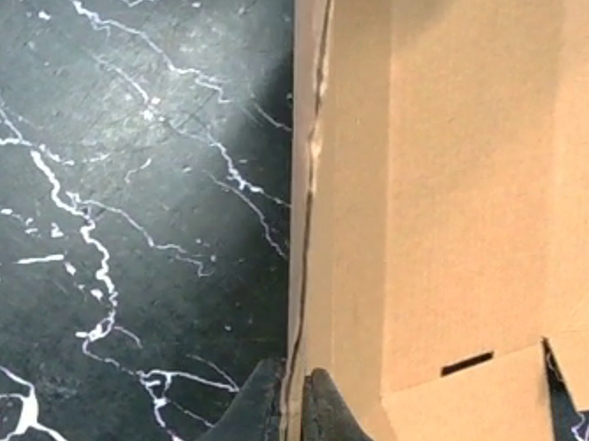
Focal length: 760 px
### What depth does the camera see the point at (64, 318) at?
Maybe 30.4 cm.

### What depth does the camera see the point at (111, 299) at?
Maybe 30.7 cm.

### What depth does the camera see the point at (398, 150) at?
Maybe 23.7 cm.

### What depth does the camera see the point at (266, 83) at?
Maybe 31.8 cm.

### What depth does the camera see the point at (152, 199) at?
Maybe 31.0 cm.

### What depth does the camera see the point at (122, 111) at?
Maybe 30.8 cm.

